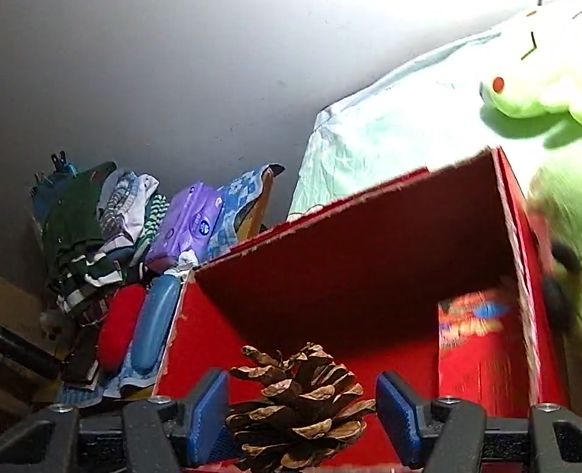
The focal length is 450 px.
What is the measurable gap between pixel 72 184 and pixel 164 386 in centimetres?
64.3

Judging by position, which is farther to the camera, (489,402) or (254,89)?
(254,89)

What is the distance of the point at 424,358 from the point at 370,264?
9.2 cm

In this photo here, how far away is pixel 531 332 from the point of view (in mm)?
185

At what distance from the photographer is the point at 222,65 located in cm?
75.5

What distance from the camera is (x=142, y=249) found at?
82.1cm

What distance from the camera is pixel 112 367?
27.25 inches

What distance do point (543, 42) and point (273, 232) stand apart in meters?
0.33

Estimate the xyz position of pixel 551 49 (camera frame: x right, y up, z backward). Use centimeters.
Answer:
(25.7, 19.3, -37.3)

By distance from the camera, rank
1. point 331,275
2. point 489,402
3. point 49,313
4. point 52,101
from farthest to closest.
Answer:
point 49,313
point 52,101
point 331,275
point 489,402

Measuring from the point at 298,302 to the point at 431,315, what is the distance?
13.0 cm

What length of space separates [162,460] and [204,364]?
34.9 cm

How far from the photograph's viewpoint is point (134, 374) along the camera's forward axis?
667 mm

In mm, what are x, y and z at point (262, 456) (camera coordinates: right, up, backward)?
(-10, -75, -142)

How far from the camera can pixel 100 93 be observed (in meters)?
0.84

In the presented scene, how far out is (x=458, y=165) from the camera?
0.936ft

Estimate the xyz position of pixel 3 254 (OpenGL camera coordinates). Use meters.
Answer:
(-1.093, -0.049, -1.479)

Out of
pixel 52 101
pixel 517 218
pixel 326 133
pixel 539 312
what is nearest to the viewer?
pixel 539 312

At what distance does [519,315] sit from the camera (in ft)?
0.92

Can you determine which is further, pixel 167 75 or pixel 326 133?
pixel 167 75

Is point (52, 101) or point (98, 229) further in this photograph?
point (52, 101)

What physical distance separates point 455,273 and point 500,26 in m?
0.43

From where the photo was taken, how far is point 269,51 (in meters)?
0.72
